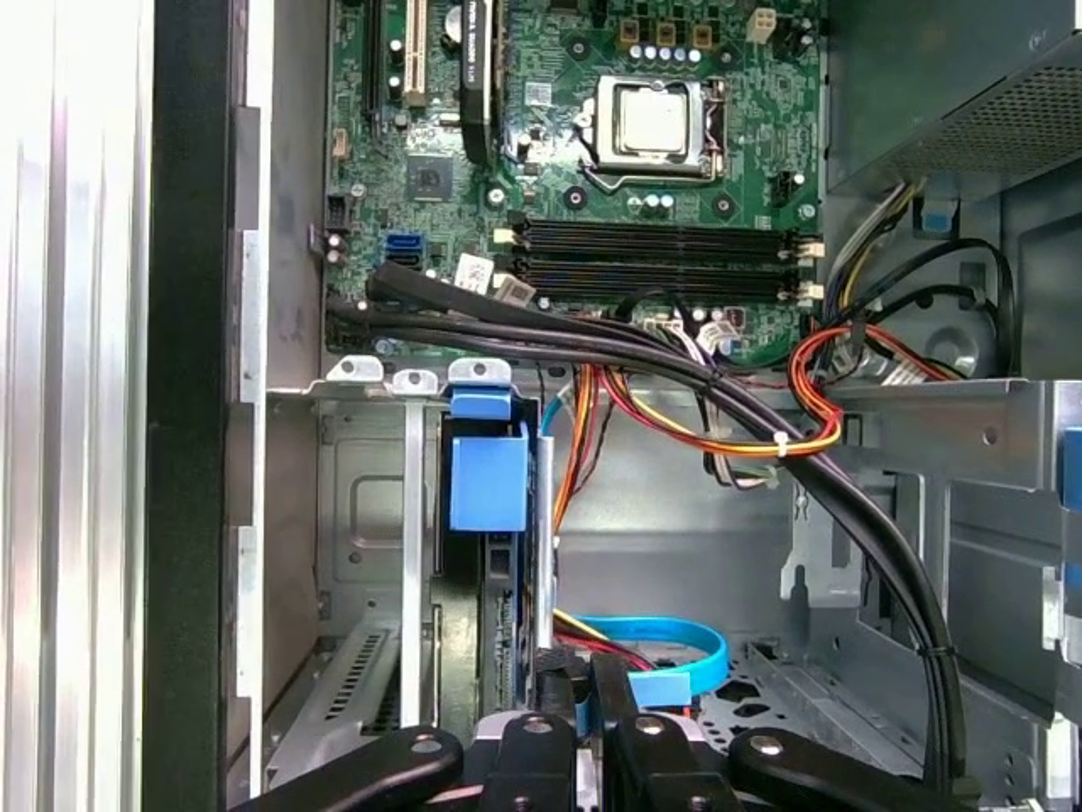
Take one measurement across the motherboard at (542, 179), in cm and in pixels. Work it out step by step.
Actual size ≈ 24.5 cm
Edge pixels: (327, 178), (817, 182)
Size in pixels = √((817 - 327)² + (182 - 178)²) = 490 px
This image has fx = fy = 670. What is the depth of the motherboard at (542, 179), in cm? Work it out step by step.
Distance = focal length × actual size / size in pixels = 670 × 24.5 / 490 = 33.5 cm
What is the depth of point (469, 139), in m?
0.276
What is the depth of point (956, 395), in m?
0.231
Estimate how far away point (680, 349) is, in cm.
27.8
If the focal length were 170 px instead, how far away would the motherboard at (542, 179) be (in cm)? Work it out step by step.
Distance = focal length × actual size / size in pixels = 170 × 24.5 / 490 = 8.5 cm
